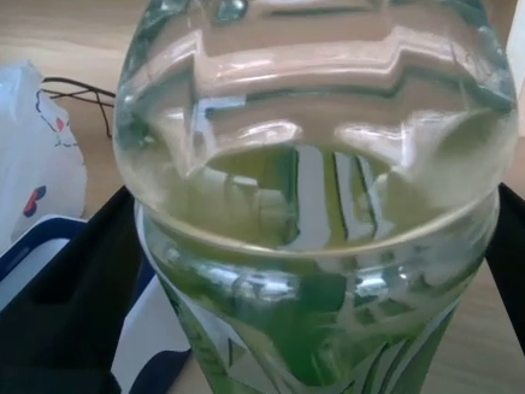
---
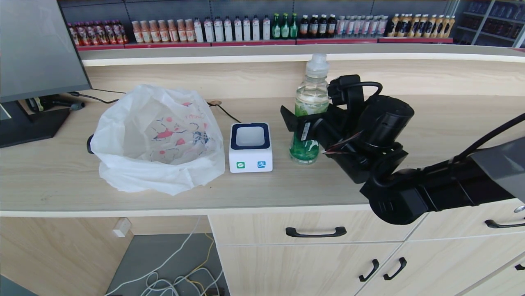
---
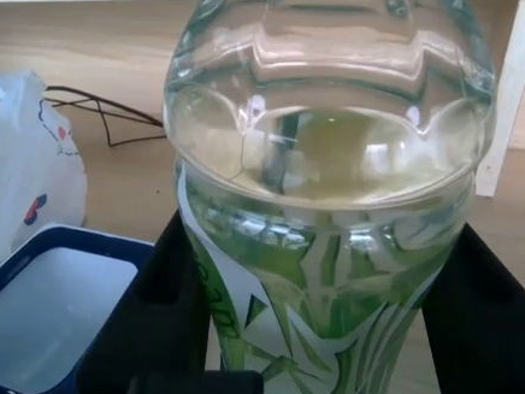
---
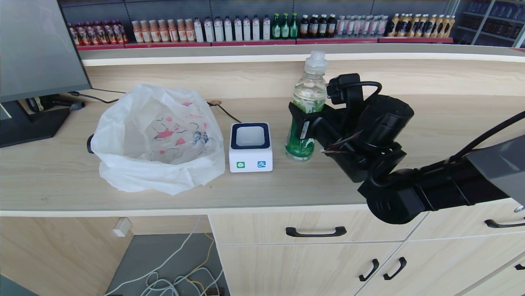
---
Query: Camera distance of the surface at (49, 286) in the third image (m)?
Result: 0.195 m
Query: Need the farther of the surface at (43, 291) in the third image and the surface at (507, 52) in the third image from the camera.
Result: the surface at (507, 52) in the third image
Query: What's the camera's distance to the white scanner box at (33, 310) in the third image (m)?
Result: 0.185 m
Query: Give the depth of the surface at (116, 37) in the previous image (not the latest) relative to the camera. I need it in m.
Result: 0.521 m
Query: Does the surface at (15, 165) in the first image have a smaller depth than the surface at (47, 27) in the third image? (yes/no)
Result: yes
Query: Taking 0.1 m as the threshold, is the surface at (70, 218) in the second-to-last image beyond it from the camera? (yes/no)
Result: yes
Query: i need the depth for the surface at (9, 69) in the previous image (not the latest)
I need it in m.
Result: 0.635 m
